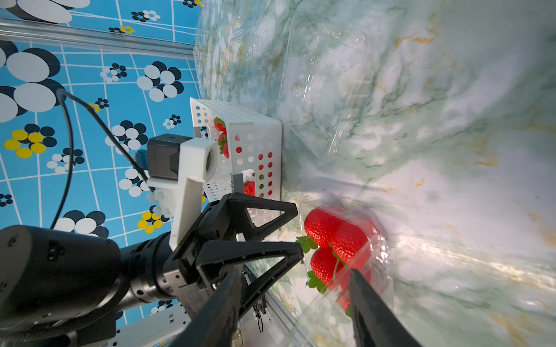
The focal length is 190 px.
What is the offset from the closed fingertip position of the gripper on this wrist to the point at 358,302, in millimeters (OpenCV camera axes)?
(28, -1, -17)

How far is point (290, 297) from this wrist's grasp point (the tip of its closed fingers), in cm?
32.4

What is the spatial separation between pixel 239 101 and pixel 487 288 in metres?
0.419

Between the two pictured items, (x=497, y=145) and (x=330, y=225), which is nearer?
(x=497, y=145)

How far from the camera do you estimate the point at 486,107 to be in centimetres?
10.7

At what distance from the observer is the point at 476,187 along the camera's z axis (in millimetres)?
116

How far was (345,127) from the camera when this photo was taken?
188 millimetres

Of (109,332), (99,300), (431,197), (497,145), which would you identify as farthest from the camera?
(109,332)

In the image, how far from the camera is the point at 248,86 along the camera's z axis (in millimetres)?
361

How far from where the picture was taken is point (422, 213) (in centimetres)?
14.3

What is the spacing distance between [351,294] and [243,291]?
134 millimetres

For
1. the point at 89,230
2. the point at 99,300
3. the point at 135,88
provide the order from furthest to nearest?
the point at 135,88, the point at 89,230, the point at 99,300

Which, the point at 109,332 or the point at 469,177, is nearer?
the point at 469,177

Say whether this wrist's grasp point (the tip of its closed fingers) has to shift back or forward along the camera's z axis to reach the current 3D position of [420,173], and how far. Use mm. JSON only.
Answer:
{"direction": "forward", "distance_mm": 44}

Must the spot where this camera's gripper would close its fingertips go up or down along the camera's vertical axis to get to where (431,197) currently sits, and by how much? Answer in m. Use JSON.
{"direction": "up", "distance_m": 0.033}

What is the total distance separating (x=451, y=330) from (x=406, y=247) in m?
0.058

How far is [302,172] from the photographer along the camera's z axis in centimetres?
25.5

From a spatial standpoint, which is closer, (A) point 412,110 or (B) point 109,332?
(A) point 412,110

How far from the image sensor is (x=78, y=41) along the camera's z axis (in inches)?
23.74

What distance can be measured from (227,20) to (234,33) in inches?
2.07

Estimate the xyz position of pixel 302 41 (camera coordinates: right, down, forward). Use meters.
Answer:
(0.017, -0.136, 0.218)

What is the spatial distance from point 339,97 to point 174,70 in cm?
79.8

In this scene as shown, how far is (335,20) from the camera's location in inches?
7.07

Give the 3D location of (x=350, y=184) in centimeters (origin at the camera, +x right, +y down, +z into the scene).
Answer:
(6.4, 1.3, 19.5)

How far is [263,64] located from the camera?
1.000 feet

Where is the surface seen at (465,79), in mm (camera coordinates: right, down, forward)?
(103, -49, 112)

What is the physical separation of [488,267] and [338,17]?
0.210 metres
